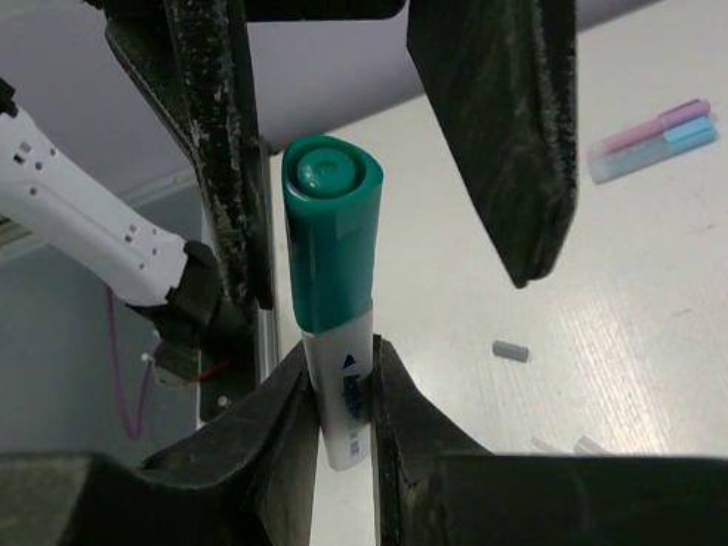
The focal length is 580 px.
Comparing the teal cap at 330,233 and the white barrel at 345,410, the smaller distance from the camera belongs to the teal cap.
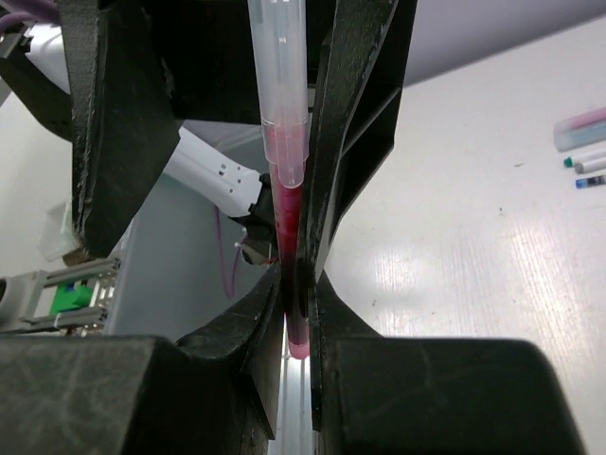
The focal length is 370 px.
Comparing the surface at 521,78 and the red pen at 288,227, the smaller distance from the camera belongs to the red pen at 288,227.
